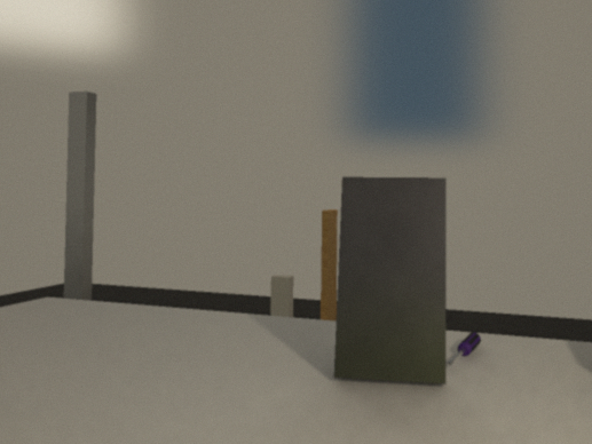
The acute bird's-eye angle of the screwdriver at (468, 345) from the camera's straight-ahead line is 29°.
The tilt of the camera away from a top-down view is 87°.
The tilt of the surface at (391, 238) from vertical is 13°.
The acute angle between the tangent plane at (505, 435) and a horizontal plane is 0°.
